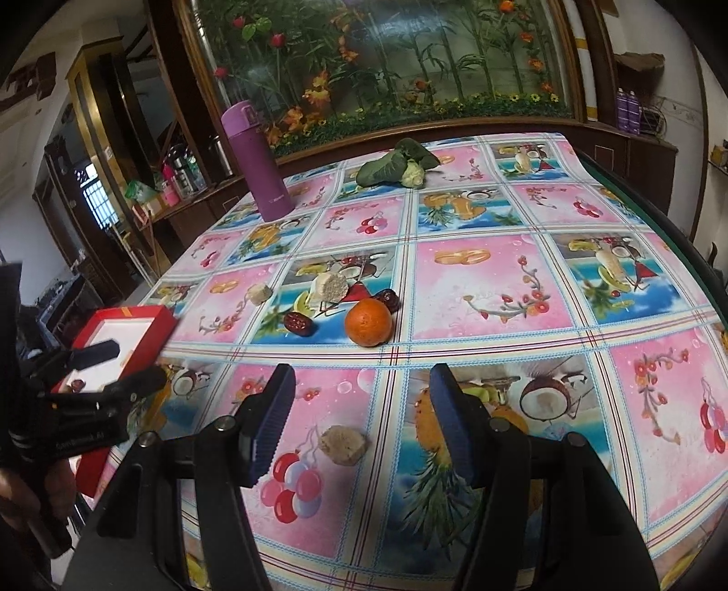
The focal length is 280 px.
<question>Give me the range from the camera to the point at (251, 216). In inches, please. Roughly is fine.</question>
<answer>Around 21 inches.</answer>
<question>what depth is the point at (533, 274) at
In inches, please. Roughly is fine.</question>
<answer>Around 8 inches.</answer>
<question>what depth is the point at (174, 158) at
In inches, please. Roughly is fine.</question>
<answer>Around 55 inches.</answer>
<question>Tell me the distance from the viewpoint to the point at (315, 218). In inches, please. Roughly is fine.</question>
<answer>Around 16 inches.</answer>
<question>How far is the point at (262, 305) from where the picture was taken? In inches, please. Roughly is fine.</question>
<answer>Around 11 inches.</answer>
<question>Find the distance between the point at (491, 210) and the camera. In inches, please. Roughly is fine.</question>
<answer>Around 12 inches.</answer>
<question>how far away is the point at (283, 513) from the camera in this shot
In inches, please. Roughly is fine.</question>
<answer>Around 5 inches.</answer>
